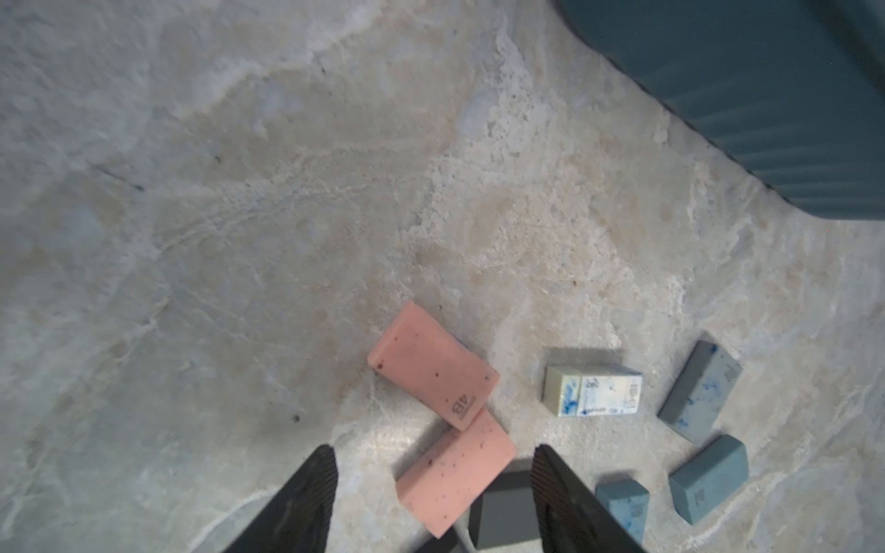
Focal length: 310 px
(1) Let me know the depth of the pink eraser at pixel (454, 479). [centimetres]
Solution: roughly 12 centimetres
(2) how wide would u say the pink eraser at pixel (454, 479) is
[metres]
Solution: roughly 0.03 metres
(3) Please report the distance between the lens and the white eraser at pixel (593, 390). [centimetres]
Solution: roughly 13 centimetres
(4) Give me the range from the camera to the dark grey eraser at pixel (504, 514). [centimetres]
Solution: roughly 13 centimetres
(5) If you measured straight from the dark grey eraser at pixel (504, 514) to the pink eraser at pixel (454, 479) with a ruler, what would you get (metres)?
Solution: roughly 0.03 metres
